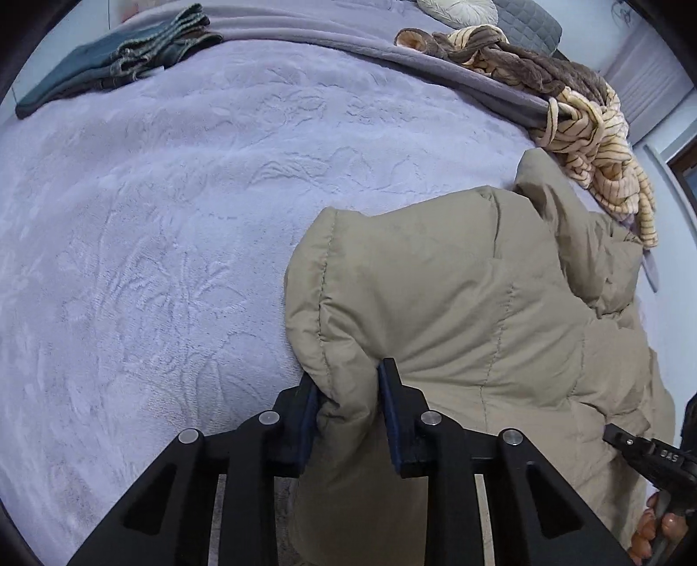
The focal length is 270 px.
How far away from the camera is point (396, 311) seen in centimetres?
10.9

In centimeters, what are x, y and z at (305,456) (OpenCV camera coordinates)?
(-1.3, 5.1, 6.7)

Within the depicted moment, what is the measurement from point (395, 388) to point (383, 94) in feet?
0.983

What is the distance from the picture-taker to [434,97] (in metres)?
0.299

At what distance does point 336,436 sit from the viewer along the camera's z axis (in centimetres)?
9.0

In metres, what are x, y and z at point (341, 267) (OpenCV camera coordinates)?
(-0.003, -0.006, 0.109)

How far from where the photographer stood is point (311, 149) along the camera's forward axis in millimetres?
180

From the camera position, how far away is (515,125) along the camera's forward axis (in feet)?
1.229

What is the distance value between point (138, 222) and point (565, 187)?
320mm

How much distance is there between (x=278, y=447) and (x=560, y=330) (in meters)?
0.167

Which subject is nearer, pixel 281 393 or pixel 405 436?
pixel 405 436

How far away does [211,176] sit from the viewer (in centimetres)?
14.5

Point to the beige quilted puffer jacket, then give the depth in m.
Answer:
[479, 305], 0.116 m

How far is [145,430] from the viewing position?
85 millimetres

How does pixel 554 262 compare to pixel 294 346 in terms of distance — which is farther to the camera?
pixel 554 262

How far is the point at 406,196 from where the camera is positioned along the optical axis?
0.188 metres

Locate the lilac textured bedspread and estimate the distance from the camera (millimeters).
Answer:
(152, 261), 115 millimeters

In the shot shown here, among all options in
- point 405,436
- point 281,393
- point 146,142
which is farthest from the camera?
point 146,142

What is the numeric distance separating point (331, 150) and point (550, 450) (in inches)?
9.93
